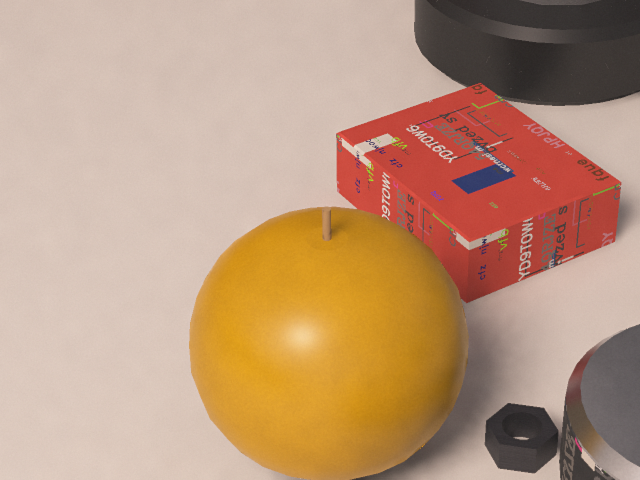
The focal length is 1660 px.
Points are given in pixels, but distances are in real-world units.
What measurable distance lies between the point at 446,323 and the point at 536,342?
0.090m

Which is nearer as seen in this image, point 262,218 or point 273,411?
point 273,411

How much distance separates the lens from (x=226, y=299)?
471 mm

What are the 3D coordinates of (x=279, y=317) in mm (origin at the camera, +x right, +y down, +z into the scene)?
(-11, 21, 459)

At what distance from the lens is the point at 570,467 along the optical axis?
481mm

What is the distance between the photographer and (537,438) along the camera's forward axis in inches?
19.75

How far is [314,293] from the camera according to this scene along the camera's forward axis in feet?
1.508

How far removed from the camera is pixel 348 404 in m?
0.458

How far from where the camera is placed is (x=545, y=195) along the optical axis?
57.7cm

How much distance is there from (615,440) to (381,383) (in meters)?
0.068

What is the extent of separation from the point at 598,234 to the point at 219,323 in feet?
0.586

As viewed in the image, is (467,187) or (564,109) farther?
(564,109)

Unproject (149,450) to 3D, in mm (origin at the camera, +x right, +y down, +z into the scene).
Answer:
(-53, 65, 515)

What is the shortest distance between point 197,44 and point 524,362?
249 millimetres

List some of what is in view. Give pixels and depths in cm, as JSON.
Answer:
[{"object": "nut", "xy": [521, 449], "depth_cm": 49.9}]

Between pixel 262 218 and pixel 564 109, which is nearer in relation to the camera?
pixel 262 218

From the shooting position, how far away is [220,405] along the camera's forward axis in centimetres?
47.4

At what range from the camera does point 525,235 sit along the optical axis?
571mm
